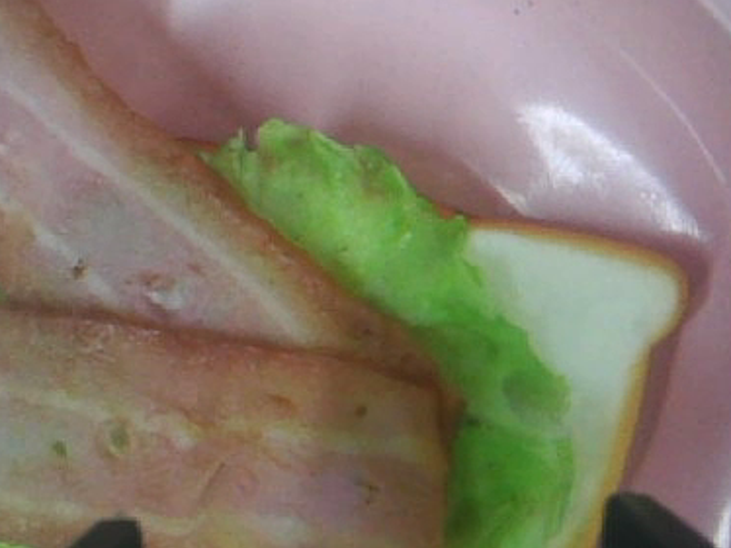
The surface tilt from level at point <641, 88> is 37 deg.
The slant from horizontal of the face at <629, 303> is 10 deg.
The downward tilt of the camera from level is 73 deg.
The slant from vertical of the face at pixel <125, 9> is 54 deg.
